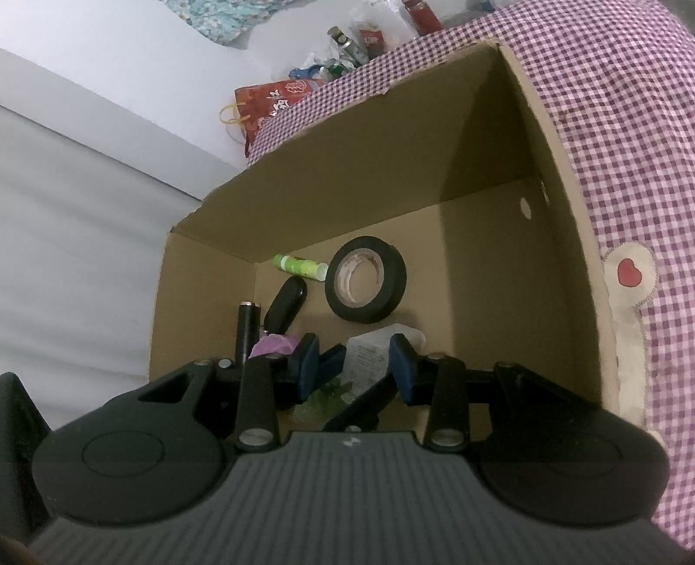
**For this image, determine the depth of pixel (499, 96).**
Around 14.5 cm.

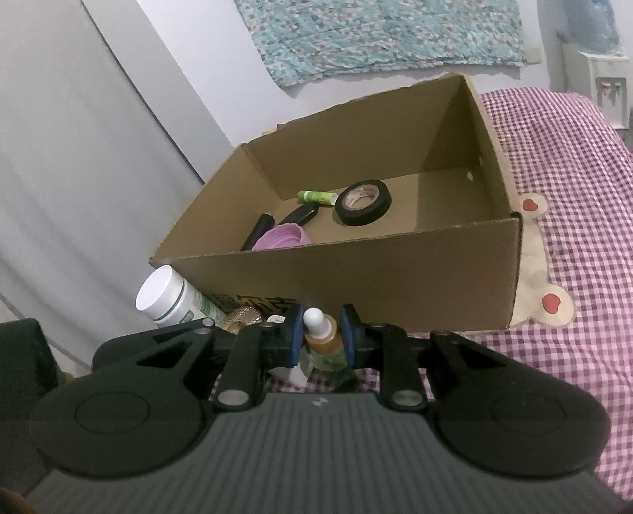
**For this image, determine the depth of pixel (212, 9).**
Around 99.5 cm.

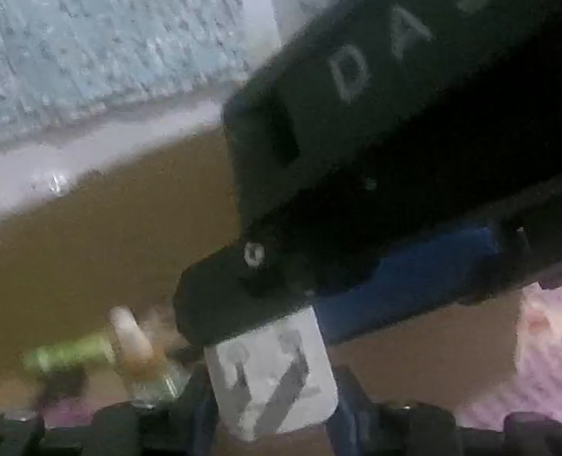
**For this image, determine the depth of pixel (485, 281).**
Around 10.4 cm.

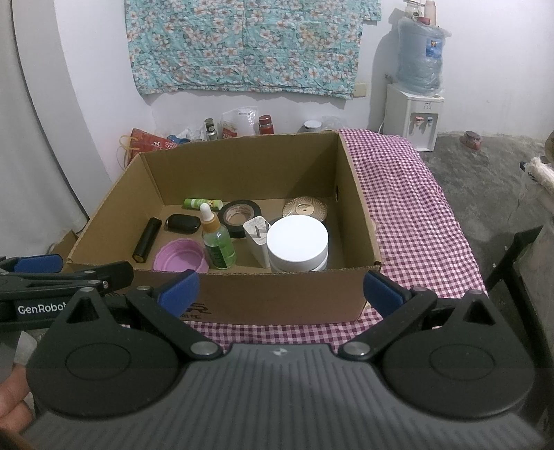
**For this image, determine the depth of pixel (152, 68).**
Around 117.4 cm.

